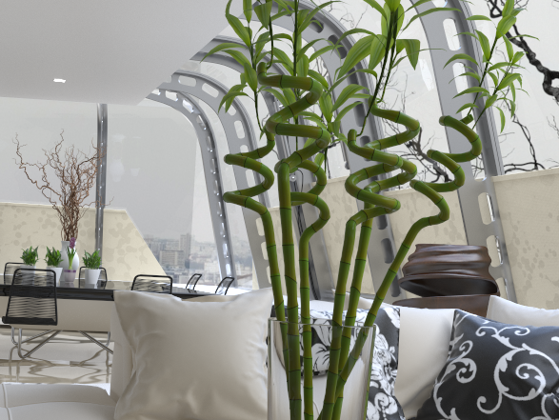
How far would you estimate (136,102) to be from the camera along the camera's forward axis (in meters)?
10.0

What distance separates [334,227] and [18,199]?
526cm

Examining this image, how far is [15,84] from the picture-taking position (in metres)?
9.28

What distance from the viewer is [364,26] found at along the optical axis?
691 cm

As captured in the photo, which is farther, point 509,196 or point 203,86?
point 203,86

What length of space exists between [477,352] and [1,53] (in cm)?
616

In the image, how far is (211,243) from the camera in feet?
39.2

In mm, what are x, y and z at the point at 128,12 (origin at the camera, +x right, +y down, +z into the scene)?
(-1150, -1491, 6441)

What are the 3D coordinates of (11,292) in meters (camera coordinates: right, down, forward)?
(-2.21, 0.68, 6.82)

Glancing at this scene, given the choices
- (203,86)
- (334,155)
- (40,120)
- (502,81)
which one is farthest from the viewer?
(40,120)

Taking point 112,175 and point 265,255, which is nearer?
point 265,255

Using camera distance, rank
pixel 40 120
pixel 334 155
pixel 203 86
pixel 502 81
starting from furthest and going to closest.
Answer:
1. pixel 40 120
2. pixel 203 86
3. pixel 334 155
4. pixel 502 81

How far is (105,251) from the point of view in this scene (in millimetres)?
11748

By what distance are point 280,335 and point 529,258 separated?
14.5 ft

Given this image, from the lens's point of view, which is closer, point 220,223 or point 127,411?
point 127,411

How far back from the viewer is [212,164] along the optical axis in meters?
11.7

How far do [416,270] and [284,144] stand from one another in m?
3.85

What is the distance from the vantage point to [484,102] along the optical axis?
5.81 m

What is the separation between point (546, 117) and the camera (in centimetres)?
531

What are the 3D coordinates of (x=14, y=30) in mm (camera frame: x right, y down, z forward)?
(-2229, -1507, 7080)

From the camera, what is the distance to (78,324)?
7962mm

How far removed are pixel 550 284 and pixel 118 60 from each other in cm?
450

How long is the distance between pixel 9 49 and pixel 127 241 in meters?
4.48
